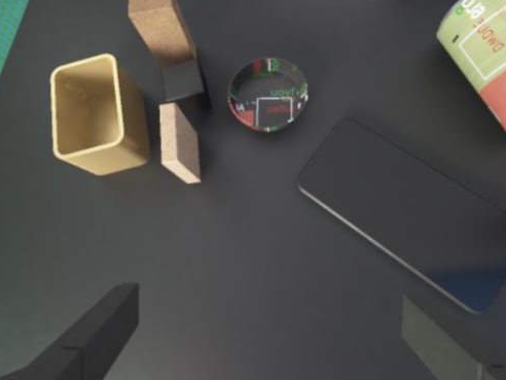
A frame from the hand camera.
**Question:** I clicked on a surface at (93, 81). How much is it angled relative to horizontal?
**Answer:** 90°

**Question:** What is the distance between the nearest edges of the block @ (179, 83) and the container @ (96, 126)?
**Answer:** 30 millimetres

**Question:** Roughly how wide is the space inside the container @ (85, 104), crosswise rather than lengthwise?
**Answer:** 51 millimetres

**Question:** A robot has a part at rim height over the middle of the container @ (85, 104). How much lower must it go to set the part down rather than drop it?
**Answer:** 47 millimetres

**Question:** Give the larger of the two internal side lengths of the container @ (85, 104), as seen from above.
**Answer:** 78 millimetres

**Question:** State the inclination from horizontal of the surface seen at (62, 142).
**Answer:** 89°

